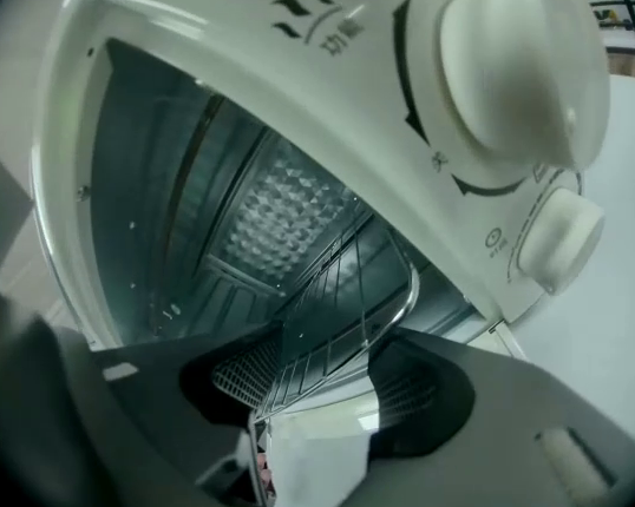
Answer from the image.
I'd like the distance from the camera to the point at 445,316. roughly 11.1cm
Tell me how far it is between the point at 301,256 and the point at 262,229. roughly 9.1cm
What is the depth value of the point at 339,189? roughly 26.8cm
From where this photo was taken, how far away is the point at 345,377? roughly 15.9cm
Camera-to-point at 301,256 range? roughly 34.7cm
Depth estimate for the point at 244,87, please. roughly 2.4cm
